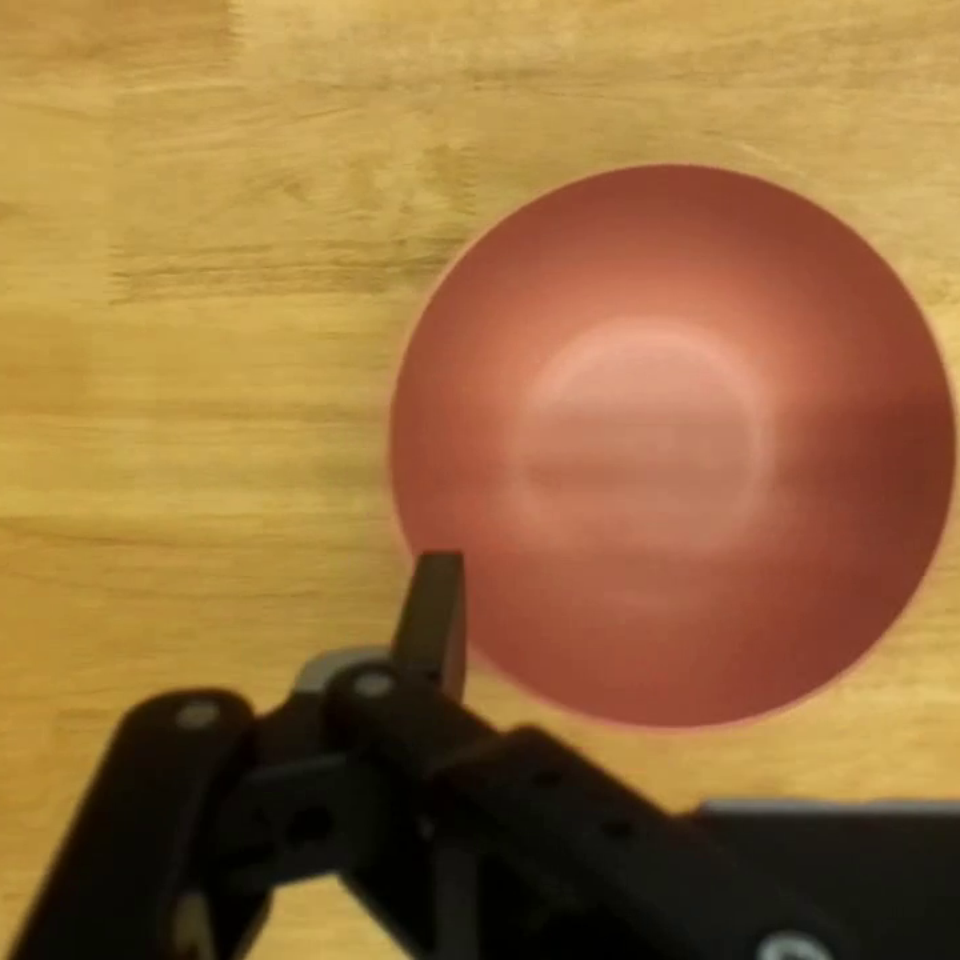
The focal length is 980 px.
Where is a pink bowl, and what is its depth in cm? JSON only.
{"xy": [674, 415], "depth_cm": 36.5}
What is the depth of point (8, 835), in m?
0.392
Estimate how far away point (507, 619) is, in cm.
33.8
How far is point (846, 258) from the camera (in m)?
0.312
